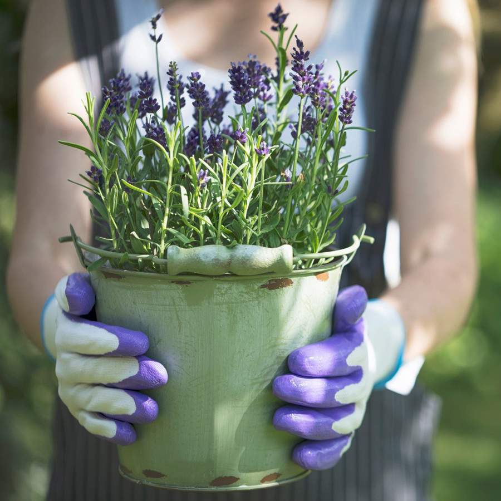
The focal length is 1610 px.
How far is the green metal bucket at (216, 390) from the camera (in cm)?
105.2
